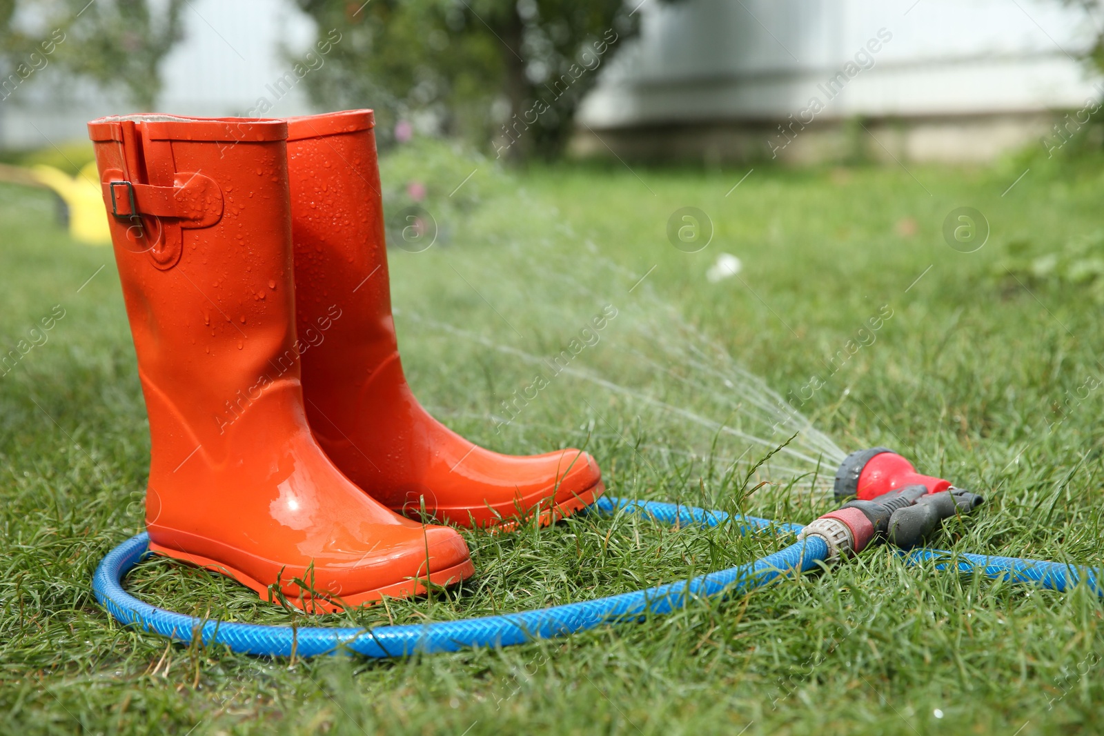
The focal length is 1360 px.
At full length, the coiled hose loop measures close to 54.2 cm.
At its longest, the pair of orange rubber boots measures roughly 44.7 cm.
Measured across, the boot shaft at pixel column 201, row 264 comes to 13.8 cm.
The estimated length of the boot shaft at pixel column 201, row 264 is 27.2 cm.
